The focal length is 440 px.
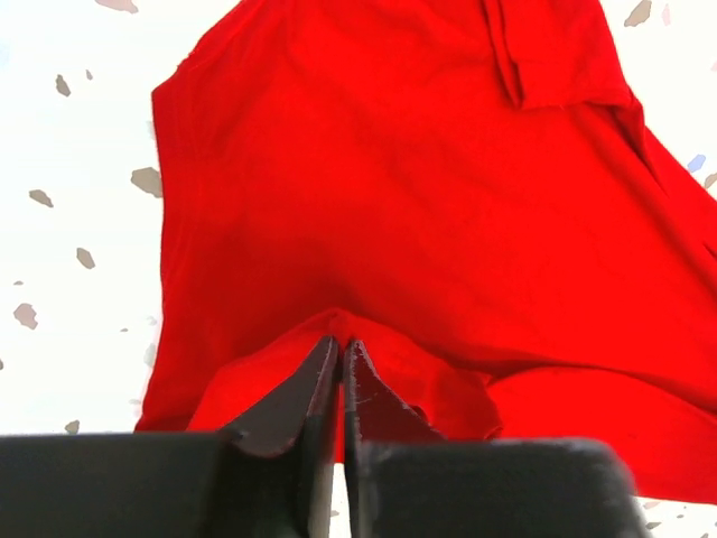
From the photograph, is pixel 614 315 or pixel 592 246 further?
pixel 614 315

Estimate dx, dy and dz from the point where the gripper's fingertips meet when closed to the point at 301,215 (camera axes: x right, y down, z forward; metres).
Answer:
(-0.030, -0.058, 0.112)

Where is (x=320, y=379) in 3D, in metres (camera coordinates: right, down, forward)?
(-0.011, 0.025, 0.103)

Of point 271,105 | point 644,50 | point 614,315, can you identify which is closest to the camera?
point 271,105

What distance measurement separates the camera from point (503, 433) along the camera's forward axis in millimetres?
352

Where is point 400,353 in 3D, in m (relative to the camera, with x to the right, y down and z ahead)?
(0.024, 0.056, 0.305)

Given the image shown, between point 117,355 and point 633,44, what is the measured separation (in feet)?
1.233

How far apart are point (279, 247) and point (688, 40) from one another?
289 mm

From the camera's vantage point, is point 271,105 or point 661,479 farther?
point 661,479

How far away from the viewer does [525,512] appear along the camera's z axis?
1.19 inches

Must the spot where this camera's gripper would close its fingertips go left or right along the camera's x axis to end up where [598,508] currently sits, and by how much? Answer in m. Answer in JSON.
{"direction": "right", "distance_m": 0.025}

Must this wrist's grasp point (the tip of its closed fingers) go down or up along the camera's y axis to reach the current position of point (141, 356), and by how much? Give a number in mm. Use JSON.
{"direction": "down", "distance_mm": 29}

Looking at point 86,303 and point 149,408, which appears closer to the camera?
point 86,303

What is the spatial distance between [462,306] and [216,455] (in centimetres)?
28.2

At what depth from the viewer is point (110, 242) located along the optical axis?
24.7cm

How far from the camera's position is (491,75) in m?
0.254

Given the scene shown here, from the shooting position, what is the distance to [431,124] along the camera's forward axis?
257mm

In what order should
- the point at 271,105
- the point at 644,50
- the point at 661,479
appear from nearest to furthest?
the point at 271,105
the point at 644,50
the point at 661,479

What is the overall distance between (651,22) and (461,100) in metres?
0.132

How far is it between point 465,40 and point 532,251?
0.142 m

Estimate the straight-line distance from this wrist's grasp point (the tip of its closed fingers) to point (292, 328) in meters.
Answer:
0.140

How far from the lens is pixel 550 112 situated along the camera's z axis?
0.269m

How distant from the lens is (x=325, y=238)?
0.267m

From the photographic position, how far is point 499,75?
256 millimetres

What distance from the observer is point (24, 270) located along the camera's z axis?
0.798 feet

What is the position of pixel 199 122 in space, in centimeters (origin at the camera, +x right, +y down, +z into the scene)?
(-8.9, -8.0, 23.2)
